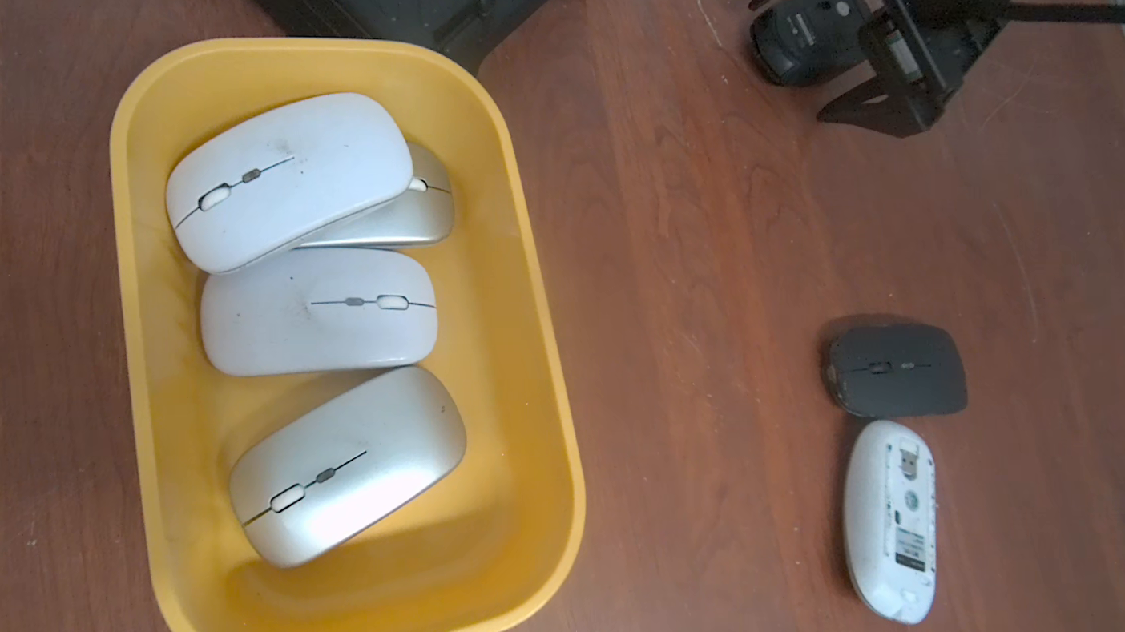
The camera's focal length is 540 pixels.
How wide is the silver mouse at 375,447 from the gripper's point of view? Report lengths in mm.

The real width of the silver mouse at 375,447 is roughly 56 millimeters.

narrower than 90 millimeters, the white mouse at 311,163?

Yes

Checking: how far is the storage box at 465,561 from my camera right now? Report lengths in mm.

As far as I can tell, the storage box at 465,561 is 273 millimeters from the camera.

longest dimension the white mouse at 311,163
Report lengths in mm.

The real-world length of the white mouse at 311,163 comes to approximately 108 millimeters.

What is the length of the silver mouse at 375,447 at its widest or tallest, whichever is longer? Report lengths in mm.

The length of the silver mouse at 375,447 is about 108 millimeters.

